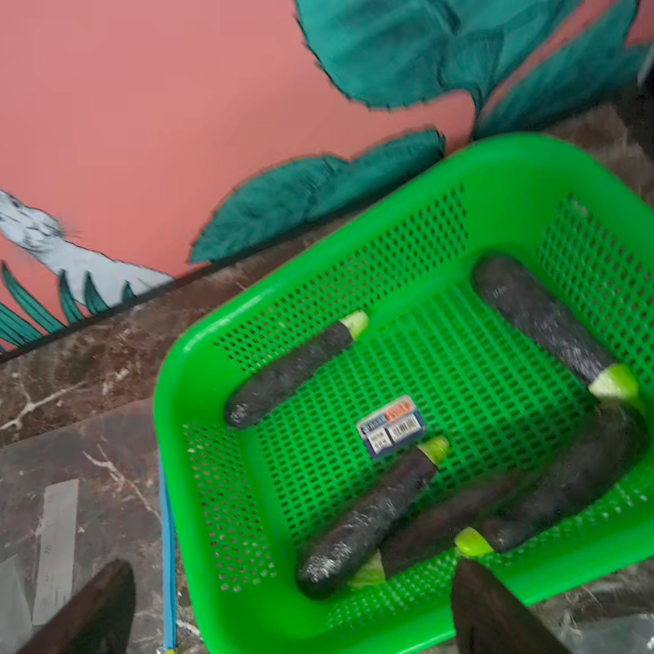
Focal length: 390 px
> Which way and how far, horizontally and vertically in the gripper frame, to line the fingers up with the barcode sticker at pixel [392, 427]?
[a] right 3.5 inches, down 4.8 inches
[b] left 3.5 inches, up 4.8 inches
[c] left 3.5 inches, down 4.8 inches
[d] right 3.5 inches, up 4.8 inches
[a] right 3.5 inches, down 4.8 inches
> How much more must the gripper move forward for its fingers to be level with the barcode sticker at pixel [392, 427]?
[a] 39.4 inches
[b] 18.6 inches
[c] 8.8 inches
[c] 8.8 inches
